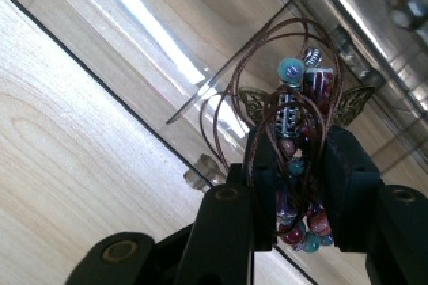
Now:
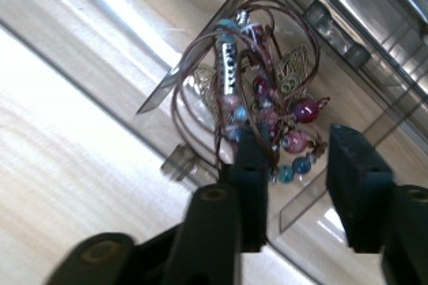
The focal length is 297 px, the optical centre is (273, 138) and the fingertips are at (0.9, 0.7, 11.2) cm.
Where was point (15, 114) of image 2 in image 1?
[36, 108]
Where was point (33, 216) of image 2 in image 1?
[47, 206]
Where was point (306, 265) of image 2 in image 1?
[305, 268]
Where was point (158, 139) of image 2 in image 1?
[183, 147]
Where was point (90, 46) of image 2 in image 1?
[115, 47]
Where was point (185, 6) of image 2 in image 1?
[211, 17]
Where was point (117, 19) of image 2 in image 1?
[142, 24]
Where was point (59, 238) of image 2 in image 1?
[70, 229]
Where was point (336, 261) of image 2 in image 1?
[333, 266]
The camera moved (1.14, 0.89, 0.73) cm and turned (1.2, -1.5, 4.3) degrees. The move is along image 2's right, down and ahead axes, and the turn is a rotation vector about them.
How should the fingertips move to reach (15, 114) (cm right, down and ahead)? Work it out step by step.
Match in image 1: (36, 108)
Lens distortion: small
Without the rotation = (36, 108) rotated by (-1.2, 1.5, -4.3) degrees = (47, 132)
Disparity in x = 47 − 15 = 32 px
Pixels from centre = 47 − 273 = -226 px
Depth = (focal length × move right − pixels from centre × move ahead) ÷ disparity = (297 × 1.14 − (-226) × 0.73) ÷ 32 = (338.58 − (-164.98)) ÷ 32 = 503.56 ÷ 32 = 15.7 cm
Right of the camera ≈ -13.8 cm
Down from the camera ≈ -1.3 cm
Offset = (right, down, depth) − fingertips = (-13.8, -1.3, 15.7) − (0.9, 0.7, 11.2) = (-14.7, -2.0, 4.5) cm
Between the fingers? no
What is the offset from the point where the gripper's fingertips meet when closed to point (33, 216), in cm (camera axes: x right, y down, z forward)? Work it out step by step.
Match in image 1: (47, 206)
Lens distortion: small
Without the rotation = (47, 206) rotated by (-1.2, 1.5, -4.3) degrees = (64, 227)
Disparity in x = 64 − 33 = 31 px
Pixels from centre = 64 − 273 = -209 px
Depth = (focal length × move right − pixels from centre × move ahead) ÷ disparity = (297 × 1.14 − (-209) × 0.73) ÷ 31 = (338.58 − (-152.57)) ÷ 31 = 491.15 ÷ 31 = 15.8 cm
Right of the camera ≈ -13.0 cm
Down from the camera ≈ 4.3 cm
Offset = (right, down, depth) − fingertips = (-13.0, 4.3, 15.8) − (0.9, 0.7, 11.2) = (-13.9, 3.6, 4.6) cm
Between the fingers? no
